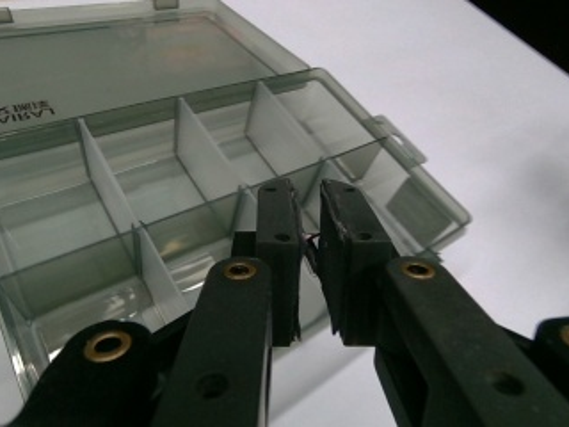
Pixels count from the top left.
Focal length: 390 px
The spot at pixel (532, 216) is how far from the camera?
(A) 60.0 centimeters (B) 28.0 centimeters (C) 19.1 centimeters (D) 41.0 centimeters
B
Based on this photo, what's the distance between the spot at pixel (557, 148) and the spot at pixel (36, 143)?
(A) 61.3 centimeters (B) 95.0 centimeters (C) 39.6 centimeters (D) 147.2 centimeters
C
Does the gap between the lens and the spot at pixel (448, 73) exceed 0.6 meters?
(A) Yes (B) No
B
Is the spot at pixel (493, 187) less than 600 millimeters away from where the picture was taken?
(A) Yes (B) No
A
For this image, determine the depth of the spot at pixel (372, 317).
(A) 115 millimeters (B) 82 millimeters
B
